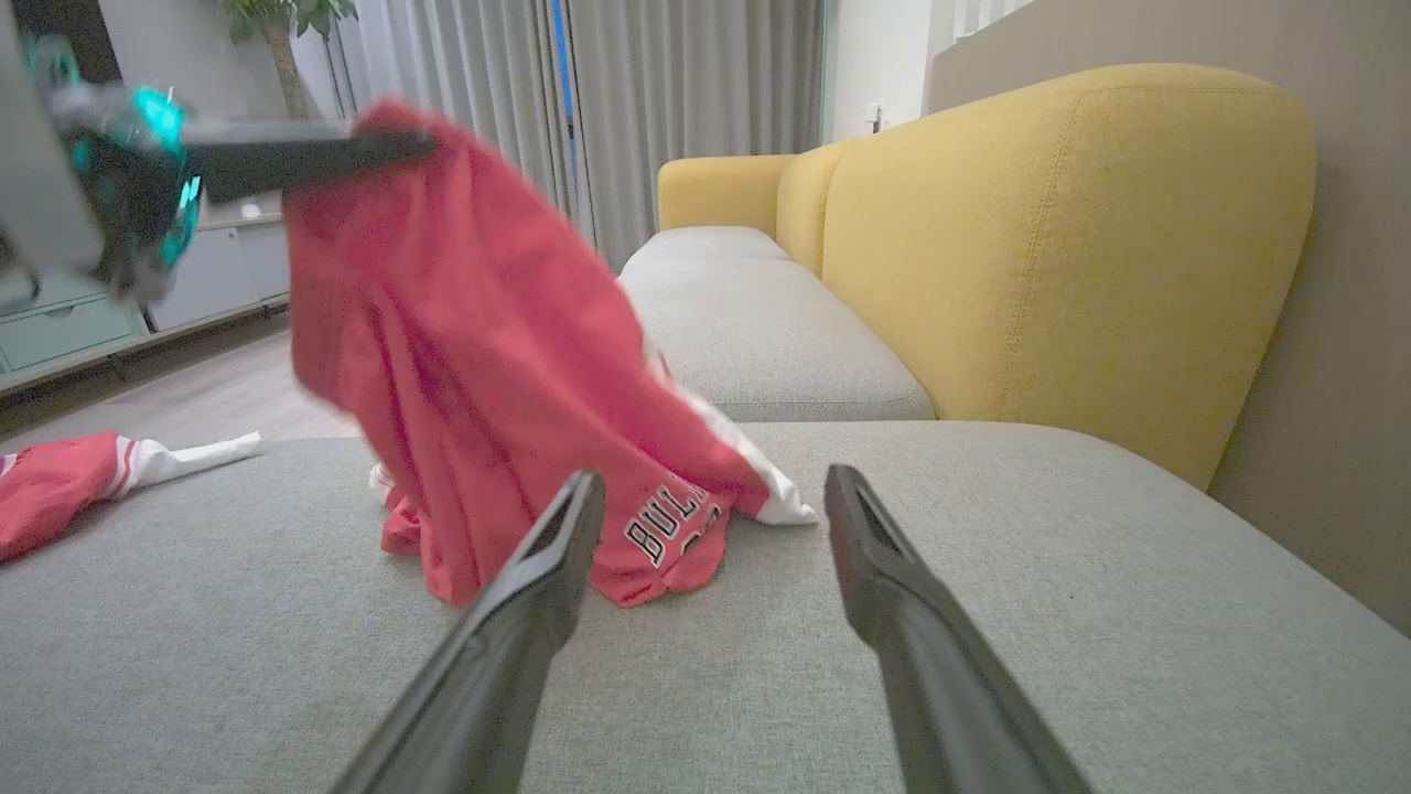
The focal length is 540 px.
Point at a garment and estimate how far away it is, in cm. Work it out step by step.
Pixel: (467, 332)
Edge pixels: (396, 484), (620, 291)
Apparent size = √((620 - 396)² + (484 - 291)²) = 296 px
True size ≈ 13.2 cm
Depth = focal length × true size / apparent size = 540 × 13.2 / 296 = 24.1 cm
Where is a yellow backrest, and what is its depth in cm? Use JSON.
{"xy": [1065, 229], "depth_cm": 52.0}
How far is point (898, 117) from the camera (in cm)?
182.4
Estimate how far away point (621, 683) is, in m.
0.23
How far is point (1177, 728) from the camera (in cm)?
20.7
